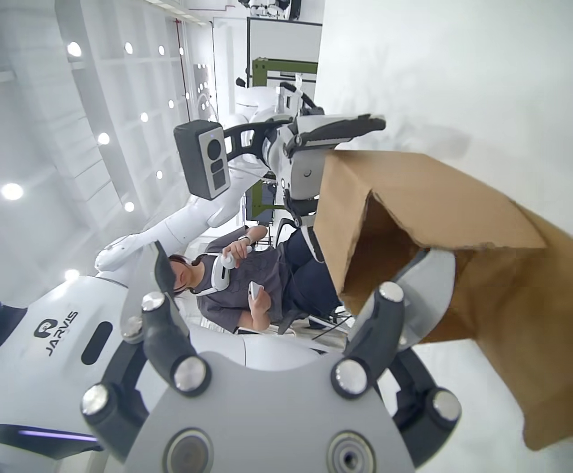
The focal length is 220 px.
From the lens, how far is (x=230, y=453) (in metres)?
0.044

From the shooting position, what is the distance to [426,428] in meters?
0.056

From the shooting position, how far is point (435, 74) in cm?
14.8

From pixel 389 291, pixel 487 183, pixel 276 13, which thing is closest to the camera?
pixel 389 291

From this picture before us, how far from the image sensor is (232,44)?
5.560m

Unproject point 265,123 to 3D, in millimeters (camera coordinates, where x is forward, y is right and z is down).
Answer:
(243, -16, -120)

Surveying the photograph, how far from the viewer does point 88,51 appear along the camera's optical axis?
3.700 meters

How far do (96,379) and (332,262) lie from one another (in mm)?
404

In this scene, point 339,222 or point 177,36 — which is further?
point 177,36

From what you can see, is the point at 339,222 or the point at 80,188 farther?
the point at 80,188

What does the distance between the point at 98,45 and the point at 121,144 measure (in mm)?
1932

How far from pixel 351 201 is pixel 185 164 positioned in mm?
151

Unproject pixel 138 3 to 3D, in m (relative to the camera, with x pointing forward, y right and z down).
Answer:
(4.441, -3.294, -5.289)

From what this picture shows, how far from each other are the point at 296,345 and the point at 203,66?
26.228 feet

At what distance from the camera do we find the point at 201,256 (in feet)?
3.404

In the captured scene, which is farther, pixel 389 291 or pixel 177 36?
pixel 177 36

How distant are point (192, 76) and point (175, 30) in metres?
1.292

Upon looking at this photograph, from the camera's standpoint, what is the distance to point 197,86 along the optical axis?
21.066 ft

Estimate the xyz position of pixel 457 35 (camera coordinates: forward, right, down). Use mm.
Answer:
(124, 120, -129)

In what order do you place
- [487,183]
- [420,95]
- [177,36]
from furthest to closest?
[177,36] → [420,95] → [487,183]

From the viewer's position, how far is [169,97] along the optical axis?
587.2 centimetres

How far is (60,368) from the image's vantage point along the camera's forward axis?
10.80 inches

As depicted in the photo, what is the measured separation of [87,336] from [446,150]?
0.514 m
